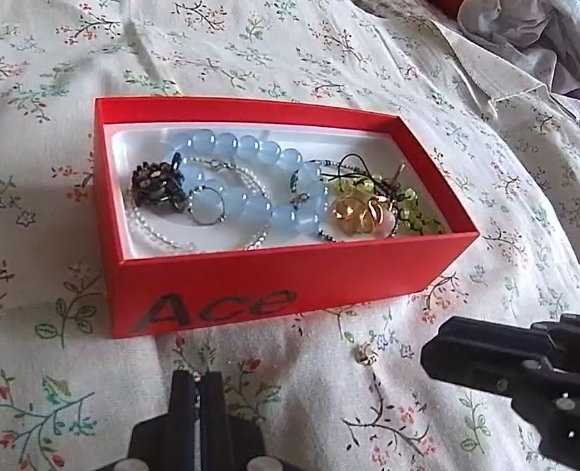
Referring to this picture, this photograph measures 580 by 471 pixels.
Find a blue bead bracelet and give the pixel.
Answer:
[249,166]

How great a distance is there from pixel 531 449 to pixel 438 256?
143 millimetres

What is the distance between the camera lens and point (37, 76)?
0.247 meters

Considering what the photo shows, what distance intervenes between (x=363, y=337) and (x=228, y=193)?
0.100 meters

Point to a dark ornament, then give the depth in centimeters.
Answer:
[155, 181], 16.4 centimeters

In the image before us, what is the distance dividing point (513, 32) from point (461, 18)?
0.103 metres

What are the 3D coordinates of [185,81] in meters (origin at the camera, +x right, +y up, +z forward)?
(-0.069, 0.110, 0.286)

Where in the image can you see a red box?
(283, 274)

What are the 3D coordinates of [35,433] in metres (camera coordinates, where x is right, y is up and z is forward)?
(-0.093, -0.074, 0.127)

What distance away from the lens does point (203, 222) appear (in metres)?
0.176

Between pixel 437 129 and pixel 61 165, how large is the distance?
0.343m

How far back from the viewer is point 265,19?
1.379ft

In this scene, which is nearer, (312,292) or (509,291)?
(312,292)

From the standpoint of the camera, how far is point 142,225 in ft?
0.529

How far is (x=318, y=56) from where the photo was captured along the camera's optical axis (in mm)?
434

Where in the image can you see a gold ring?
(360,215)

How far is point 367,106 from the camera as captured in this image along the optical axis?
369 millimetres

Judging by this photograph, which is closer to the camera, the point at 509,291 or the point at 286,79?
the point at 509,291

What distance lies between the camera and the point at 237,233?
0.178 metres

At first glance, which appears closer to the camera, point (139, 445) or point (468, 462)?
point (139, 445)

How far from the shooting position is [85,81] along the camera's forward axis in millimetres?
247
